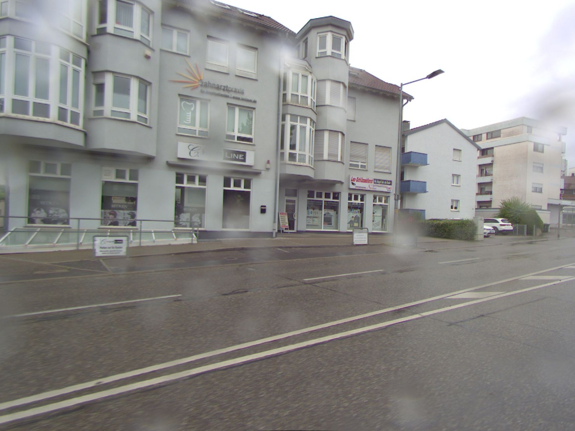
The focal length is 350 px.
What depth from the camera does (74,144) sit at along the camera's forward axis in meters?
13.9

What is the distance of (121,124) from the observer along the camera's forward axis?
13578 millimetres

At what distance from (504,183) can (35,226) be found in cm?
5612

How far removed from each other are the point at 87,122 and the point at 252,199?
7.28 m

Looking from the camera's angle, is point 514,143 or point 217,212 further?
point 514,143

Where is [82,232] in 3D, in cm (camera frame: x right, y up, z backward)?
(-803, -64, -1410)

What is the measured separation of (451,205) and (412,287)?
3399 centimetres

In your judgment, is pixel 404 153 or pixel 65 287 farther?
pixel 404 153

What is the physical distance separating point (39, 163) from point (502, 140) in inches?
2222

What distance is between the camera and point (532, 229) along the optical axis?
113 feet

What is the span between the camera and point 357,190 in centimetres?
2346

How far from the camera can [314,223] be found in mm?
22553

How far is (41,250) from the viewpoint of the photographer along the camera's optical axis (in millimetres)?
11390

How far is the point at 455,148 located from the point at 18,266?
3886cm

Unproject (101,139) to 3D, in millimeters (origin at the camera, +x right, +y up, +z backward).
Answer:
(-6851, 2691, -13305)

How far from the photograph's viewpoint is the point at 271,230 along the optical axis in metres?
17.4

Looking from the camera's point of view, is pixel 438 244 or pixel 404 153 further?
pixel 404 153

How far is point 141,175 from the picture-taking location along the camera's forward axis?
1500 centimetres

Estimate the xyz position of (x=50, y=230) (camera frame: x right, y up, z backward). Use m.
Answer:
(-9.04, -0.57, -13.79)

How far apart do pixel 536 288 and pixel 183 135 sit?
1375 centimetres

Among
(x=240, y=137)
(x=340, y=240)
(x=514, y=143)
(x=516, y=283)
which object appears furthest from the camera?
(x=514, y=143)

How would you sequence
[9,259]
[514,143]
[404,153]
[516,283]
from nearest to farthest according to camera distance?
[516,283]
[9,259]
[404,153]
[514,143]

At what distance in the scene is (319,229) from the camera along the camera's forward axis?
22091 millimetres
